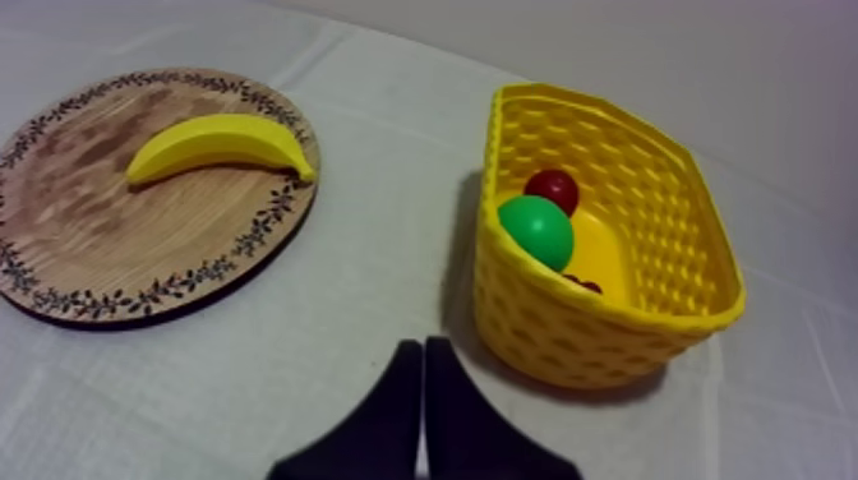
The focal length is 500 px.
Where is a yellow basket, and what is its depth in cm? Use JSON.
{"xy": [585, 338], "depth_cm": 25.2}
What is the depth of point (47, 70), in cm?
40.0
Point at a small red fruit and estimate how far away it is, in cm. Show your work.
Location: (552, 185)
Opposite edges: (532, 176), (577, 199)
Span in the image = √((577 - 532)² + (199 - 176)²) = 51 px
Physical span ≈ 4.2 cm
Distance = focal length × physical span / span in the image = 500 × 4.2 / 51 = 41.2 cm
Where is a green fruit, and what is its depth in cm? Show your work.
Location: (534, 220)
Opposite edges: (512, 199), (570, 257)
Span in the image = √((570 - 512)² + (257 - 199)²) = 82 px
Physical span ≈ 5.7 cm
Distance = focal length × physical span / span in the image = 500 × 5.7 / 82 = 34.8 cm
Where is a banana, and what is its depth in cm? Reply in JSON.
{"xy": [225, 137], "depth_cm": 34.4}
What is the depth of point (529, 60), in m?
0.595
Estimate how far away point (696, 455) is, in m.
0.294
